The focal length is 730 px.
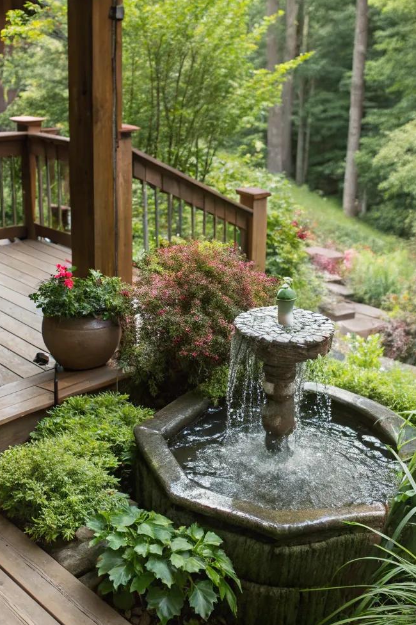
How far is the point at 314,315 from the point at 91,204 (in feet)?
4.71

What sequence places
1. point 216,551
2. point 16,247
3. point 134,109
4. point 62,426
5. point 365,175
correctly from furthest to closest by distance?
point 365,175, point 134,109, point 16,247, point 62,426, point 216,551

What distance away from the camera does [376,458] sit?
3.61m

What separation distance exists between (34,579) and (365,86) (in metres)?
17.2

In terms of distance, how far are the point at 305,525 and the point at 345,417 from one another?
1181mm

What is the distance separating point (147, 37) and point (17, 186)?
2.14 metres

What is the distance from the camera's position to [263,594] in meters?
2.96

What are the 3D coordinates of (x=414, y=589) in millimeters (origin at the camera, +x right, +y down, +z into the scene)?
(778, 1041, 2868)

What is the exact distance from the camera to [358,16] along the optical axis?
14.5 meters

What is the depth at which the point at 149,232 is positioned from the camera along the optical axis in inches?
317

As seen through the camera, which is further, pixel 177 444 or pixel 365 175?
pixel 365 175

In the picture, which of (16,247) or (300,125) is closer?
(16,247)

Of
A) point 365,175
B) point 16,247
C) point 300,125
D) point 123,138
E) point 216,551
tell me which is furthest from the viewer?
point 300,125

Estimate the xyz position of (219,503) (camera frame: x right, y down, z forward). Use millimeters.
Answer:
(46, 751, 2964)

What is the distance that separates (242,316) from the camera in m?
3.54

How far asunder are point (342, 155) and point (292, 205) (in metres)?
10.6

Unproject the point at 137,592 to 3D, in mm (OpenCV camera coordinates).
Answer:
(-268, 1052, 2836)

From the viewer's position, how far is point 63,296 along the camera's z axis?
3.88m

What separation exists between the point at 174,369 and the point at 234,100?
186 inches

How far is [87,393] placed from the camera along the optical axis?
3.95 meters

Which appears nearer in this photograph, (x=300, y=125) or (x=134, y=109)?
(x=134, y=109)

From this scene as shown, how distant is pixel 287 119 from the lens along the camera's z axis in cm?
1704

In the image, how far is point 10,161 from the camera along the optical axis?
637 centimetres
